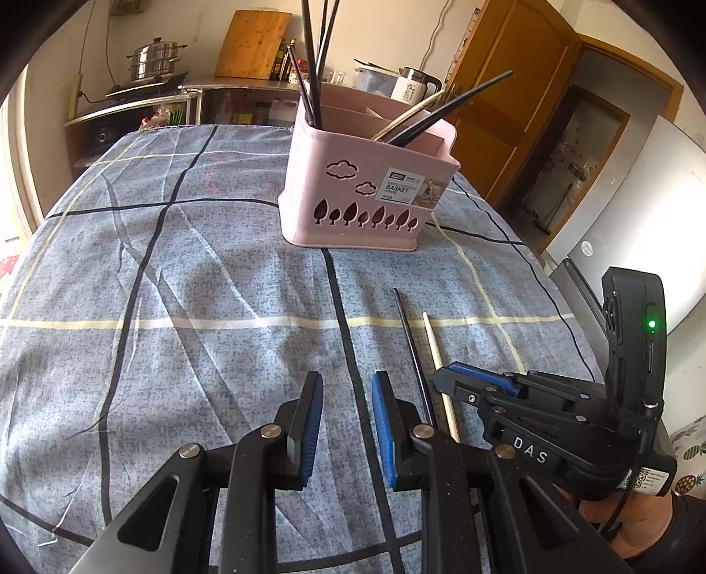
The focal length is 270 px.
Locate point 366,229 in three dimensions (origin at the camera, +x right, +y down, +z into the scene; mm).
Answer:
(17, -77, 256)

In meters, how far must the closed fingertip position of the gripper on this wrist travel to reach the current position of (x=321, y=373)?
0.045

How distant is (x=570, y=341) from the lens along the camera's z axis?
0.923 feet

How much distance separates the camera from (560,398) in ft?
0.443

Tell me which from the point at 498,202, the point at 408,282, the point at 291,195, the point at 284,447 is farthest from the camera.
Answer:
the point at 498,202

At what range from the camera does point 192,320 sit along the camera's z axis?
0.163 m

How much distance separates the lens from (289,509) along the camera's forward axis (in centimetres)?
11.3

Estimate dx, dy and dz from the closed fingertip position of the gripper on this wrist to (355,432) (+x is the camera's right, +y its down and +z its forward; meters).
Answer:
(0.004, 0.040, 0.023)

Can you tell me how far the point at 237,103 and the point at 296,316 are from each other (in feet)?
4.781

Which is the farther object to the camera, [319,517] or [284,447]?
[319,517]

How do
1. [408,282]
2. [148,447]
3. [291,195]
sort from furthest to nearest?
[408,282] > [291,195] > [148,447]

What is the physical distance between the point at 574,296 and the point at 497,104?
1.150 metres

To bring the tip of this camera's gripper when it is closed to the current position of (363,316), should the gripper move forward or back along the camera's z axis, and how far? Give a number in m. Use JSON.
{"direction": "forward", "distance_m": 0.077}

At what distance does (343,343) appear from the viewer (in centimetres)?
19.0

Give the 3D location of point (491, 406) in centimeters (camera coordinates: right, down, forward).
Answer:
(8.4, 5.7, 13.7)

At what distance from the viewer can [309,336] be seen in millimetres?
185

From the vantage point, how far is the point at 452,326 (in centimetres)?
23.2

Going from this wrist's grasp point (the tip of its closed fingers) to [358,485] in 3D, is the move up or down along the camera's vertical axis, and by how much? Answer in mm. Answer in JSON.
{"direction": "down", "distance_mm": 66}

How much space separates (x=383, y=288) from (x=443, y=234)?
0.520 feet

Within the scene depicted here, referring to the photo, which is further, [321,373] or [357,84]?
[357,84]

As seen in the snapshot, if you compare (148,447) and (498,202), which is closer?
(148,447)

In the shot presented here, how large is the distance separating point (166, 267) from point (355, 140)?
0.177 metres

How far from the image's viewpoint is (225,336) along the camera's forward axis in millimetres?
165

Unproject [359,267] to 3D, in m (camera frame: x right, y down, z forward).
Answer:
(0.009, -0.037, 0.242)

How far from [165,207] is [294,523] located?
0.969 ft

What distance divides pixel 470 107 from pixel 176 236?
5.114 ft

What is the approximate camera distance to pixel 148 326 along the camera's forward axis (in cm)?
14.8
